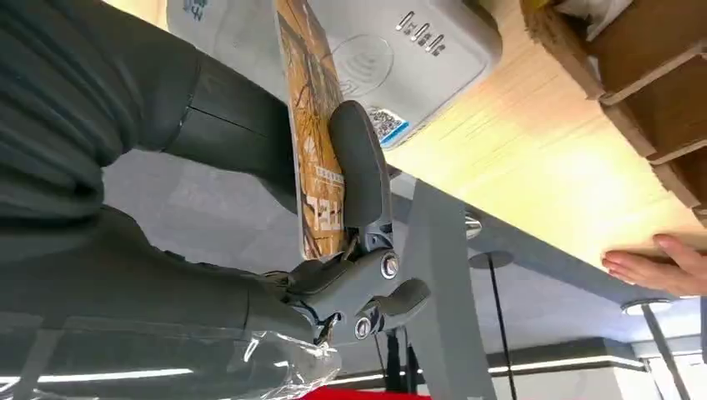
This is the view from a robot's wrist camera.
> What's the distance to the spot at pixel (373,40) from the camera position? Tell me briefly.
144mm.
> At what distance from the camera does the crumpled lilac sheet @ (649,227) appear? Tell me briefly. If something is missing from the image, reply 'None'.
None
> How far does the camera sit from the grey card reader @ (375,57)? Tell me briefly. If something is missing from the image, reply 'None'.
Approximately 151mm.
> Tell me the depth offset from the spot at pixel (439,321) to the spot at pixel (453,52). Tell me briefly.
My estimate is -999mm.
